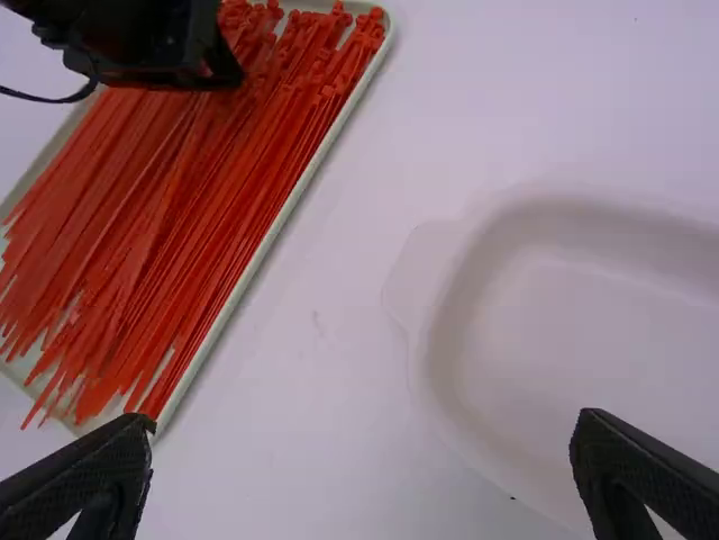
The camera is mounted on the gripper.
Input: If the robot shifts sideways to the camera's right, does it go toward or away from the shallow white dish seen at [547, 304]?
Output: toward
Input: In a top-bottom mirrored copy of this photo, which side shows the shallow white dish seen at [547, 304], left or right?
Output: right
